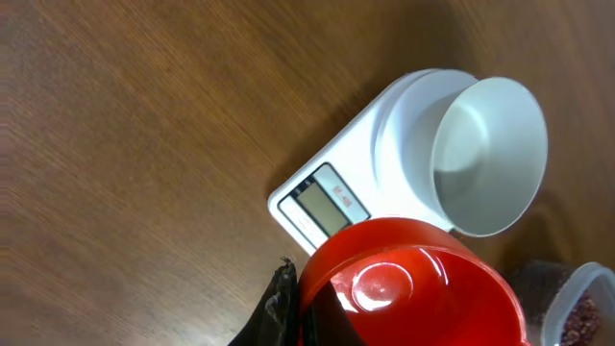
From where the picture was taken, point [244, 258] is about 10.3 in away.
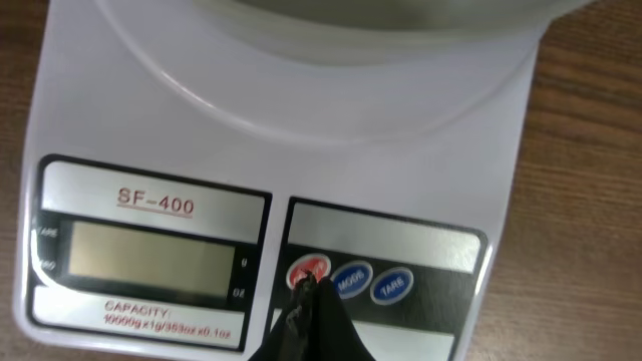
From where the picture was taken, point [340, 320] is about 2.7 in away.
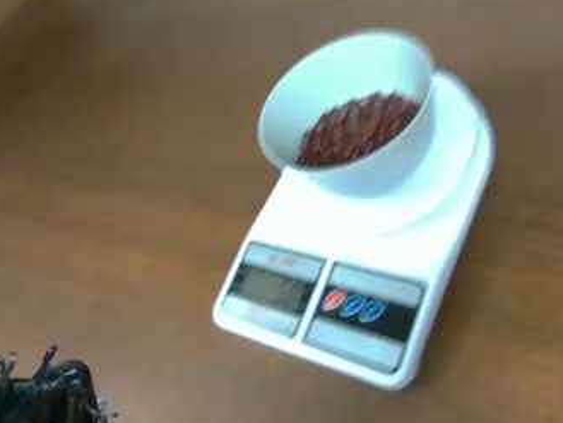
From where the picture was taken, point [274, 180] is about 18.5 in away.
